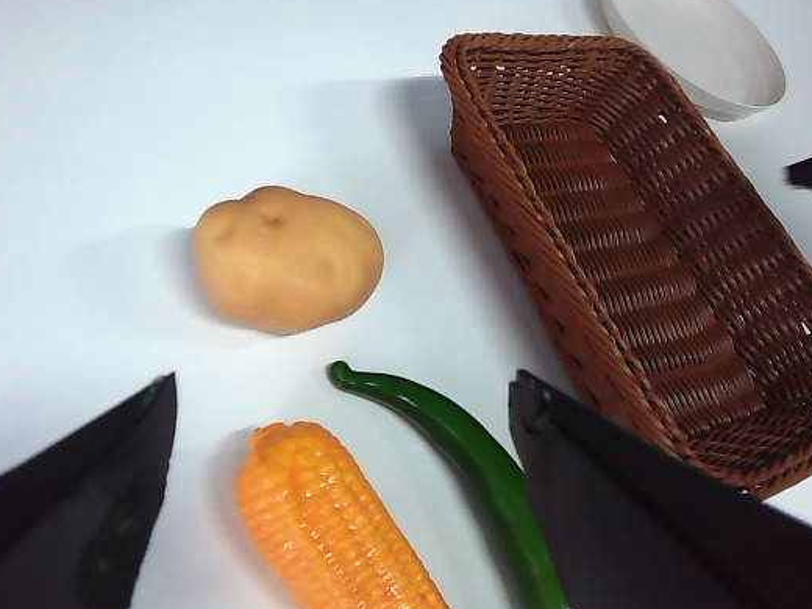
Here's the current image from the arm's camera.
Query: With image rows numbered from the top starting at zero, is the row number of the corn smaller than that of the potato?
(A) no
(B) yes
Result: A
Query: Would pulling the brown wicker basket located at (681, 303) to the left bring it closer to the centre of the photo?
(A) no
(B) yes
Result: B
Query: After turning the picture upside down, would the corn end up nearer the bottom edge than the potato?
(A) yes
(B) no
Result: B
